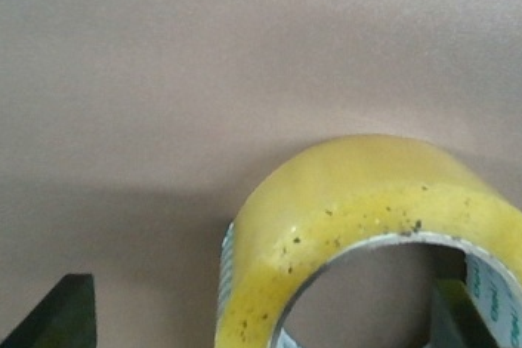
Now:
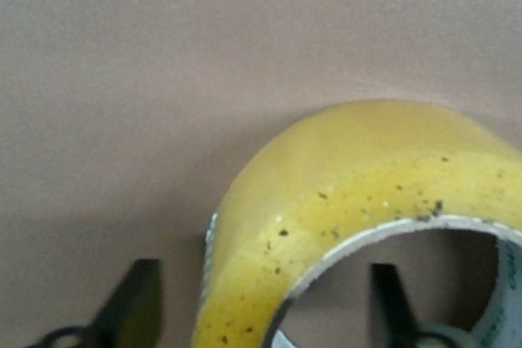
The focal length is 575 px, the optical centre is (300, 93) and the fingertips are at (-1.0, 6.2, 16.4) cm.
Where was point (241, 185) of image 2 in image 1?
[258, 200]
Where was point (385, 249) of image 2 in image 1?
[374, 257]
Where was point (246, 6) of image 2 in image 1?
[253, 36]
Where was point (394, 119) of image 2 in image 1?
[385, 152]
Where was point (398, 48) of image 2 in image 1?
[391, 91]
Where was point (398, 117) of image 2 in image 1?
[389, 151]
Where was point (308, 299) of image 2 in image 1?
[305, 299]
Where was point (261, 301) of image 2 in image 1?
[275, 294]
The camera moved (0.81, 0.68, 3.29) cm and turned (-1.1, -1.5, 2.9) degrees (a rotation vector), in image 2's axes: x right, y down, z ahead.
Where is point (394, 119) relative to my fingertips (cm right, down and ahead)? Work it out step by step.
Match in image 1: (385, 152)
Lens distortion: small
Without the rotation = (385, 152) rotated by (1.1, 1.5, -2.9) degrees = (403, 136)
Parallax in y = 136 − 119 = 17 px
Pixels from centre = 136 − 93 = 43 px
Depth = (focal length × move down − pixels from centre × move ahead) ÷ parallax = (575 × 0.68 − 43 × 3.29) ÷ 17 = (391 − 141.47) ÷ 17 = 249.53 ÷ 17 = 14.7 cm
Right of the camera = (x − centre x) × depth ÷ focal length = (394 − 300) × 14.7 ÷ 575 = 2.4 cm
Down from the camera = (y − centre y) × depth ÷ focal length = (119 − 93) × 14.7 ÷ 575 = 0.7 cm
From the fingertips = (right, down, depth) − fingertips = (2.4, 0.7, 14.7) − (-1.0, 6.2, 16.4) = (3.4, -5.5, -1.7) cm
Between the fingers? no
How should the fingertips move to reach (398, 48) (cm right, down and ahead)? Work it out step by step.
Match in image 1: (391, 91)
Lens distortion: small
Without the rotation = (391, 91) rotated by (1.1, 1.5, -2.9) degrees = (406, 75)
Parallax in y = 75 − 48 = 27 px
Pixels from centre = 75 − 93 = -18 px
Depth = (focal length × move down − pixels from centre × move ahead) ÷ parallax = (575 × 0.68 − (-18) × 3.29) ÷ 27 = (391 − (-59.22)) ÷ 27 = 450.22 ÷ 27 = 16.7 cm
Right of the camera = (x − centre x) × depth ÷ focal length = (398 − 300) × 16.7 ÷ 575 = 2.8 cm
Down from the camera = (y − centre y) × depth ÷ focal length = (48 − 93) × 16.7 ÷ 575 = -1.3 cm
From the fingertips = (right, down, depth) − fingertips = (2.8, -1.3, 16.7) − (-1.0, 6.2, 16.4) = (3.8, -7.5, 0.3) cm
Between the fingers? no
